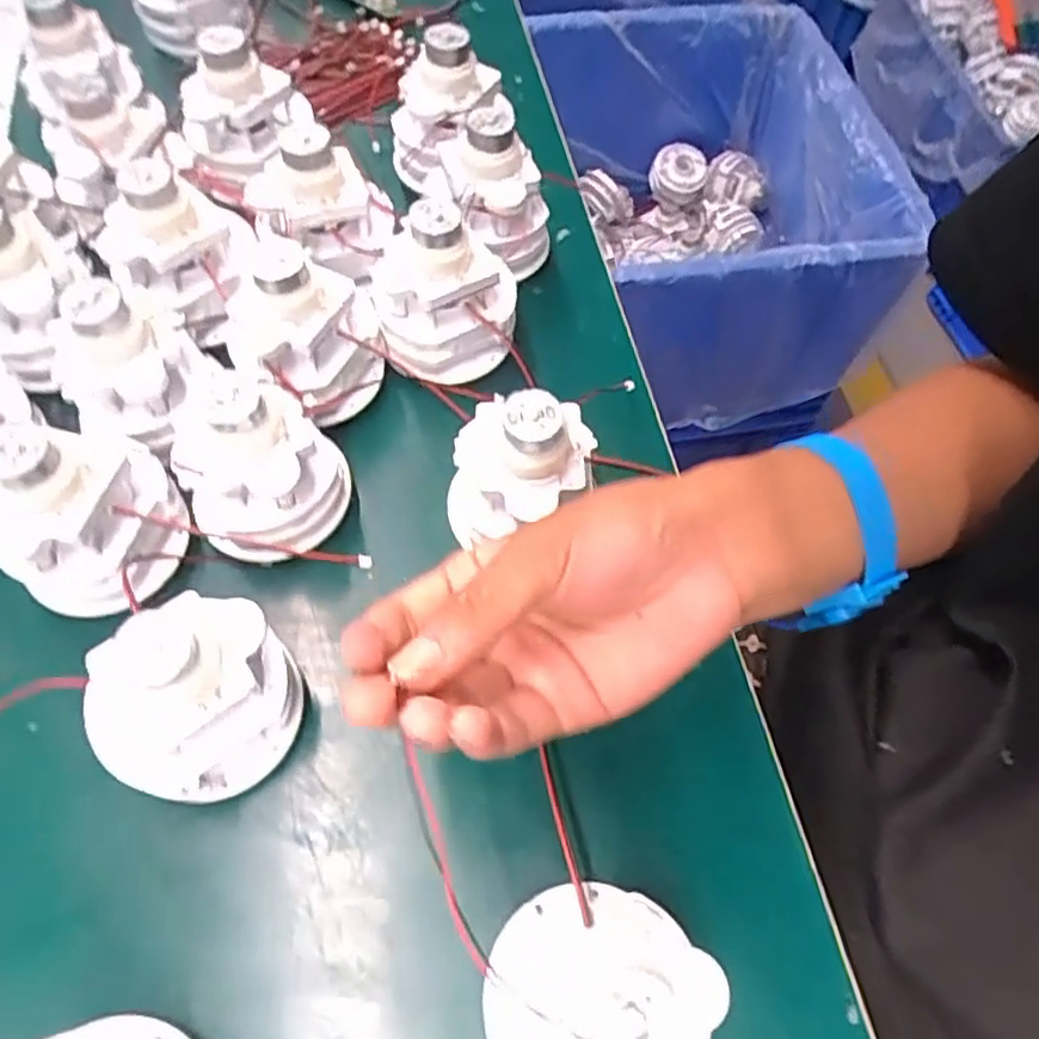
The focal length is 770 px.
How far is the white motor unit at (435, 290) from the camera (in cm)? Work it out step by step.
Edge pixels: (442, 197), (442, 385)
Real span ≈ 9.3 cm
Apparent span = 385 − 197 = 188 px
Distance from the camera = focal length × real span ÷ apparent span = 770 × 9.3 ÷ 188 = 38.1 cm
